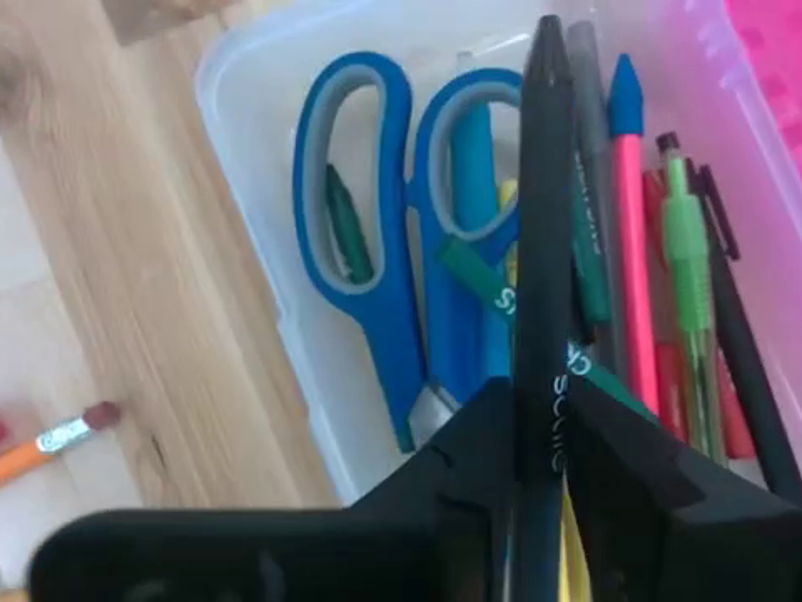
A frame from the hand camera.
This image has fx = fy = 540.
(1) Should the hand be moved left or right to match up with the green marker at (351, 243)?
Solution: left
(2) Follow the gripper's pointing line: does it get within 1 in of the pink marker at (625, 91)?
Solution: nope
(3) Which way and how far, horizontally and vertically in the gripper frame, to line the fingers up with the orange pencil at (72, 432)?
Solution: left: 13 cm, then down: 4 cm
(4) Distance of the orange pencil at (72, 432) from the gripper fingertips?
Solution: 14 cm
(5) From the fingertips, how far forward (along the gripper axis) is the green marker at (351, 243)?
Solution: 6 cm
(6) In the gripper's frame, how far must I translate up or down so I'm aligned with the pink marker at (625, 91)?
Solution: up: 6 cm
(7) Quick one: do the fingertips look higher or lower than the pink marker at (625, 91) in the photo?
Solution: lower
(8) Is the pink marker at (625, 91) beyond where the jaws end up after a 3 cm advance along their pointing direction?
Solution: yep
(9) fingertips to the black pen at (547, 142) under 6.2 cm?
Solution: yep
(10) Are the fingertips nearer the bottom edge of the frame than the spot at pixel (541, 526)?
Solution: nope
